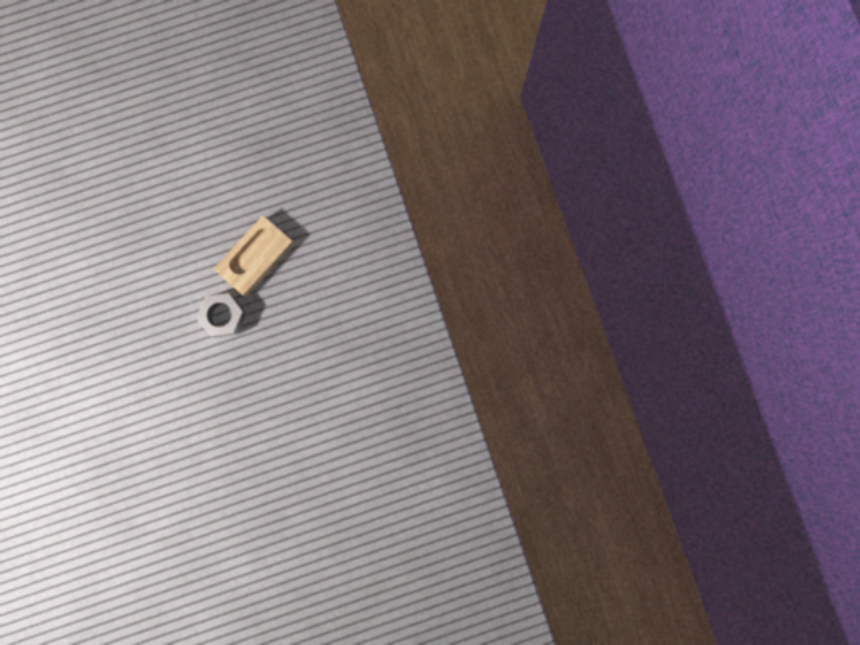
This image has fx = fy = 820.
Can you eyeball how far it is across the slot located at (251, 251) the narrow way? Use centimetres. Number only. 1.9
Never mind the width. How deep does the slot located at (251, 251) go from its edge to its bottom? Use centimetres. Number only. 0.9
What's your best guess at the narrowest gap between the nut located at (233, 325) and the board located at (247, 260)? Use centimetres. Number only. 0.8
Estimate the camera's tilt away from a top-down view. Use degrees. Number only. 5
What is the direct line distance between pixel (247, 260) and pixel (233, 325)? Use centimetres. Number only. 6.8
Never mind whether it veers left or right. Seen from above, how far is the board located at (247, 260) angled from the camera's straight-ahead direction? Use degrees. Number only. 45
